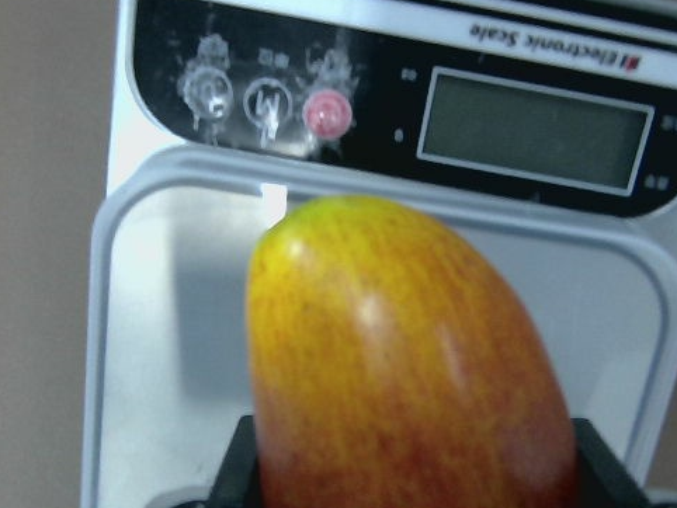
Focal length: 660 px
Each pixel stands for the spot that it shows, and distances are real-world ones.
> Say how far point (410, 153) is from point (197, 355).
76 millimeters.
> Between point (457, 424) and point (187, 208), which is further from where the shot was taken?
Point (187, 208).
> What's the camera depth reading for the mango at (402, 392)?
116 millimeters.
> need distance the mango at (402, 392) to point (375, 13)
93 millimeters.
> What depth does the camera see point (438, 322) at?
120 millimeters.
